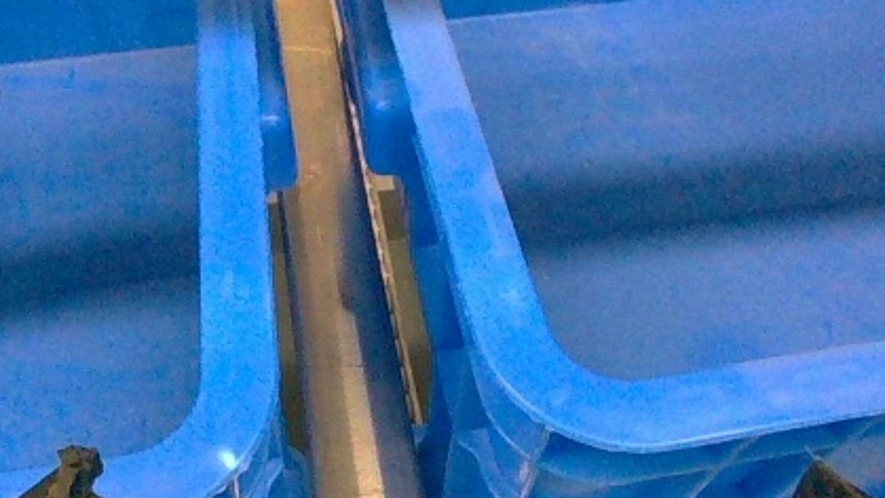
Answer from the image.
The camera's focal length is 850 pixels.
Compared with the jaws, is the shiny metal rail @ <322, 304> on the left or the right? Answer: left
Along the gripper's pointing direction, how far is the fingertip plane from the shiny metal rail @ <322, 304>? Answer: About 22.7 cm along the axis.
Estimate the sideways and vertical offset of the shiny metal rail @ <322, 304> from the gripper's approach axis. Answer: You'd move 3.3 cm to the left and 10.6 cm down.
